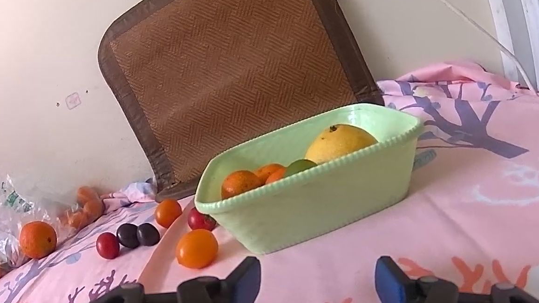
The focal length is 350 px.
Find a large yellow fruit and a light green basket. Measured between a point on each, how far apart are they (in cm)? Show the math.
Large yellow fruit: pixel (338, 140), depth ≈ 24.6 cm
Light green basket: pixel (310, 203), depth ≈ 22.6 cm
Difference across the image ≈ 4.8 cm
Depth difference = 24.6 - 22.6 = 2.0 cm
Total distance = √(difference across the image² + depth difference²) = √(4.8² + 2.0²) = 5.2 cm
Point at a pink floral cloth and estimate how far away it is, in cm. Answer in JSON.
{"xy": [527, 191], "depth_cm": 20.4}
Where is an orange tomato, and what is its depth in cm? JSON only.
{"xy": [198, 245], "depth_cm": 25.0}
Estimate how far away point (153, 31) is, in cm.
46.7
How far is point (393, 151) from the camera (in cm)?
22.3
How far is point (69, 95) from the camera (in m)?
0.51
